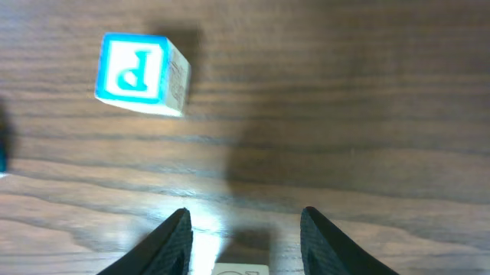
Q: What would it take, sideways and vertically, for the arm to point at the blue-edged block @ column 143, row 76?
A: left 42 mm, then up 51 mm
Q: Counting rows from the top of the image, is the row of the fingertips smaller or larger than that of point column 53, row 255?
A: smaller
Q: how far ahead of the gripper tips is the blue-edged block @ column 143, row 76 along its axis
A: around 34 mm
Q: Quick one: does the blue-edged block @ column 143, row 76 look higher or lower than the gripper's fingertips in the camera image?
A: higher
